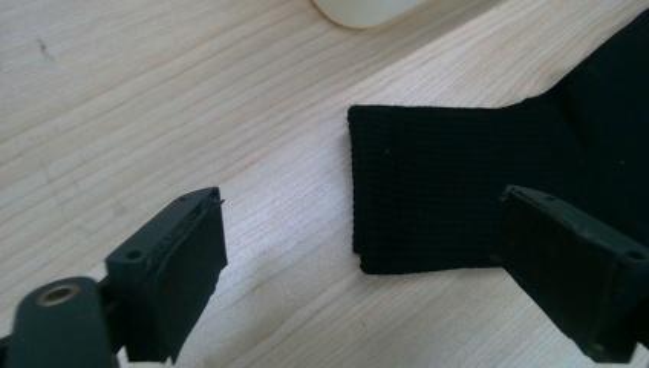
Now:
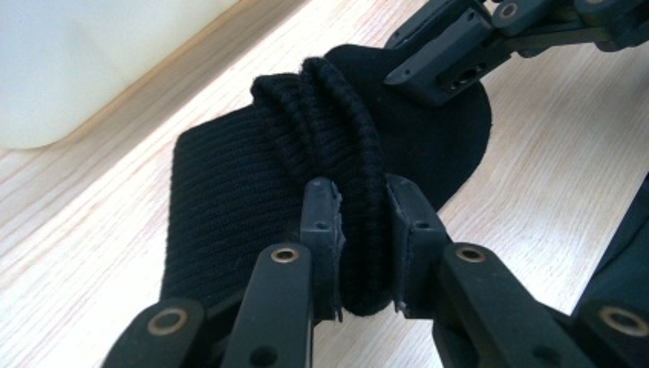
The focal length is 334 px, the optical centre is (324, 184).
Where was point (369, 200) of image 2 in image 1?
moved
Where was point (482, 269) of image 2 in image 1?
on the gripper
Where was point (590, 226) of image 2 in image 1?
out of view
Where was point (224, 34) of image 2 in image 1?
out of view
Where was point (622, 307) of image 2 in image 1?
on the gripper
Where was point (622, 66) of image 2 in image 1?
out of view
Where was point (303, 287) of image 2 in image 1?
on the gripper
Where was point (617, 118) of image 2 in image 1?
out of view
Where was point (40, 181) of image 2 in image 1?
[352, 54]
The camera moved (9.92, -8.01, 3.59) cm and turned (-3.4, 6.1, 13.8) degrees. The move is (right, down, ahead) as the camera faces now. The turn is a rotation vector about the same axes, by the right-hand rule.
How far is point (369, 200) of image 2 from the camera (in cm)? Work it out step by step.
Same point in image 1: it moved, so can't triangulate
Estimated depth ≈ 9.1 cm
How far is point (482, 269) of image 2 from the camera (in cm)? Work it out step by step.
Same point in image 1: it moves with the camera, so can't triangulate
Estimated depth ≈ 6.5 cm
